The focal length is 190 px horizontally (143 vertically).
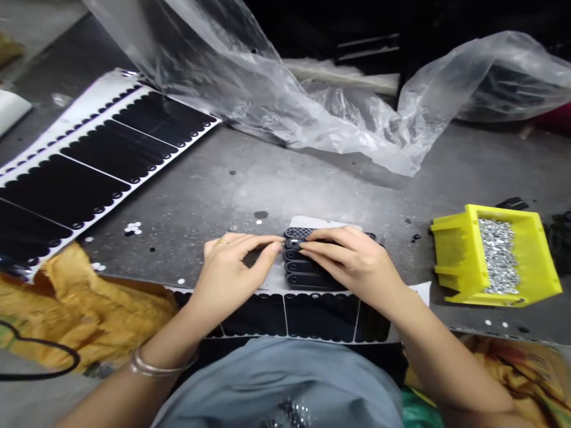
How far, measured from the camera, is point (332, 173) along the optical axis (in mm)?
339

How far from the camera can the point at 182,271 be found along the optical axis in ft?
0.898

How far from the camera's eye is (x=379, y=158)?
0.292 meters

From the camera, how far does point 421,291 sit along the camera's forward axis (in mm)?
247

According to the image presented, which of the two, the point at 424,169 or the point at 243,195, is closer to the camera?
the point at 243,195

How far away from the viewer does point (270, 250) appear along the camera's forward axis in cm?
23.7

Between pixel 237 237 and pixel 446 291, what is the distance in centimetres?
35.0

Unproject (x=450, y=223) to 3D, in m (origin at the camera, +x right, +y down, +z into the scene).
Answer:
(0.261, 0.020, 0.284)

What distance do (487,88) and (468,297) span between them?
0.496 meters

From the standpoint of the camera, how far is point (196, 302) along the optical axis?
0.193 metres

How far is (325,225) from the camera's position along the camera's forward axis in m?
0.305

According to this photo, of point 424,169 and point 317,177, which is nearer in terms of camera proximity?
point 317,177

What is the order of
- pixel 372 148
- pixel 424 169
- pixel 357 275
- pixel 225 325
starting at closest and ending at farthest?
pixel 357 275 → pixel 372 148 → pixel 225 325 → pixel 424 169

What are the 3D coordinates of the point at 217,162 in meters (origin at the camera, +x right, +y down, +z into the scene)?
(-0.115, -0.115, 0.328)

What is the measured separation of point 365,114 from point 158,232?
42.7 centimetres

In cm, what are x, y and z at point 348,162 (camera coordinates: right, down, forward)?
(12.0, -12.9, 35.2)

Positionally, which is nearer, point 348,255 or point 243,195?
point 348,255

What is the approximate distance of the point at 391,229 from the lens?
315 mm

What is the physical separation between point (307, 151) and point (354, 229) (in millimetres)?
222

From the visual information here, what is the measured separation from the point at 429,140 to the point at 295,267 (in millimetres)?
411

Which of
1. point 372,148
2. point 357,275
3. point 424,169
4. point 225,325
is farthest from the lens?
point 424,169

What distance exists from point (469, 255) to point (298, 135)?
1.172 feet

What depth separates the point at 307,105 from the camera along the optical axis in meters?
0.317
